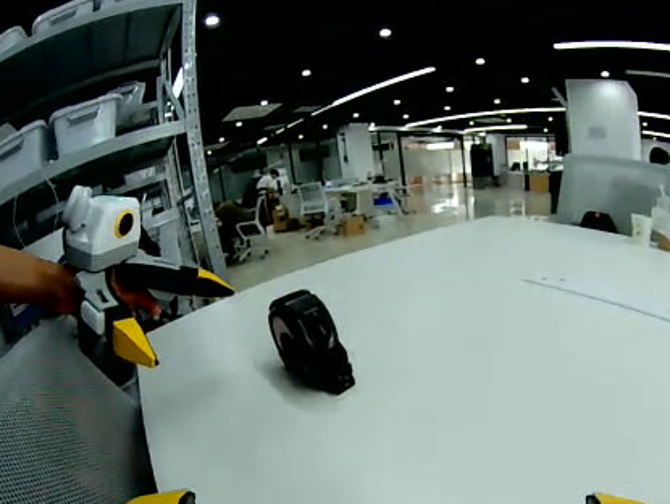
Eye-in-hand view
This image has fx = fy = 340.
the spot at (142, 105) depth: 5.5ft
the spot at (144, 107) depth value: 5.5ft
the spot at (538, 319) camera depth: 1.2ft
